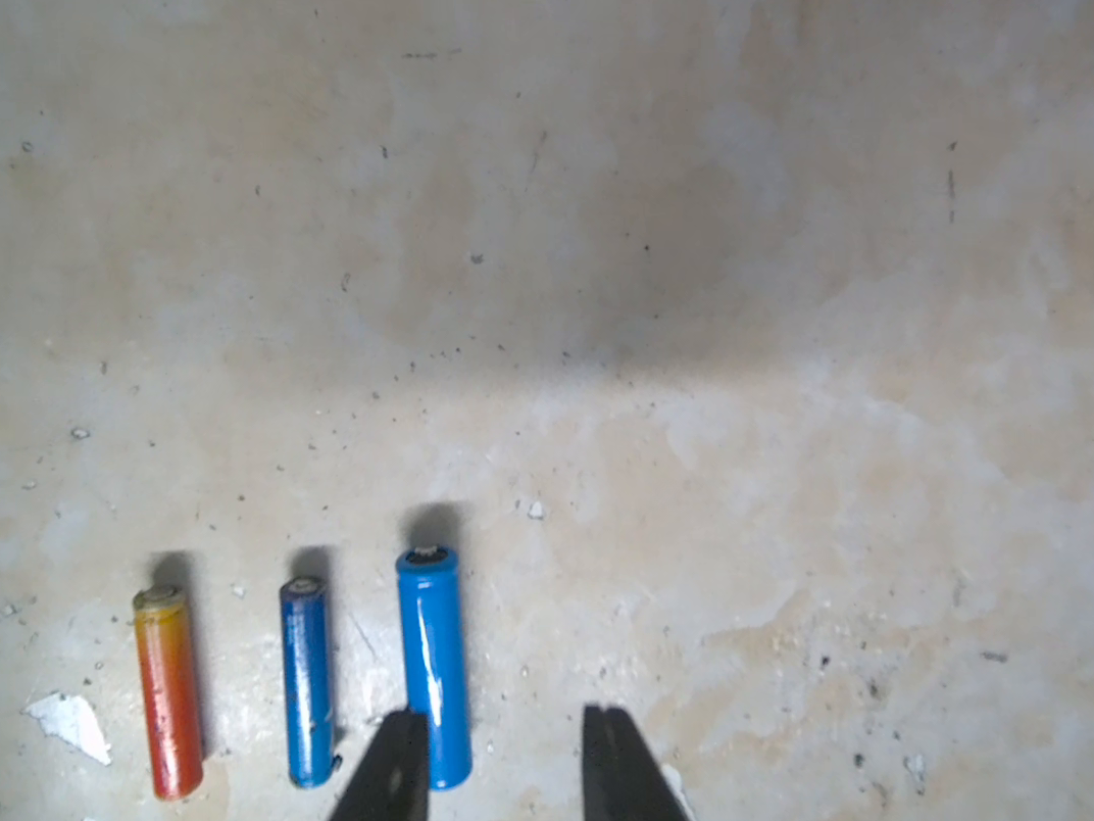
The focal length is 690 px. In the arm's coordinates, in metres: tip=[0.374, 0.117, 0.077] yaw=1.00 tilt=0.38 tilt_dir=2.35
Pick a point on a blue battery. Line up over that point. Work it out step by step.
Blue battery: pixel (426, 569)
Where the gripper would land: (455, 589)
Offset right in the picture ≈ -0.007 m
Offset up in the picture ≈ 0.005 m
Picture right, in the arm's axes = (cos(yaw), sin(yaw)) = (cos(1.00), sin(1.00)) = (0.540, 0.841)
Picture up, in the arm's axes = (-sin(yaw), cos(yaw)) = (-0.841, 0.540)
Move = offset right · picture right + offset up · picture up = -0.007 · (0.540, 0.841) + 0.005 · (-0.841, 0.540) = (-0.008, -0.003) m
Goal = tip + move = (0.374, 0.117) + (-0.008, -0.003) = (0.366, 0.114) m
Distance to move = √((-0.008)² + (-0.003)²) = 0.009 m
Lined up to begin with (within 0.02 m)? 0.009 < 0.02, so yes
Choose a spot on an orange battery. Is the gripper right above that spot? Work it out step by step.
Orange battery: pixel (166, 659)
Where the gripper would land: (455, 589)
Offset right in the picture ≈ -0.061 m
Offset up in the picture ≈ -0.013 m
Picture right, in the arm's axes = (cos(yaw), sin(yaw)) = (cos(1.00), sin(1.00)) = (0.540, 0.841)
Picture up, in the arm's axes = (-sin(yaw), cos(yaw)) = (-0.841, 0.540)
Move = offset right · picture right + offset up · picture up = -0.061 · (0.540, 0.841) + (-0.013) · (-0.841, 0.540) = (-0.022, -0.058) m
Goal = tip + move = (0.374, 0.117) + (-0.022, -0.058) = (0.352, 0.059) m
Distance to move = √((-0.022)² + (-0.058)²) = 0.062 m
Lined up (within 0.02 m)? 0.062 ≥ 0.02, so no
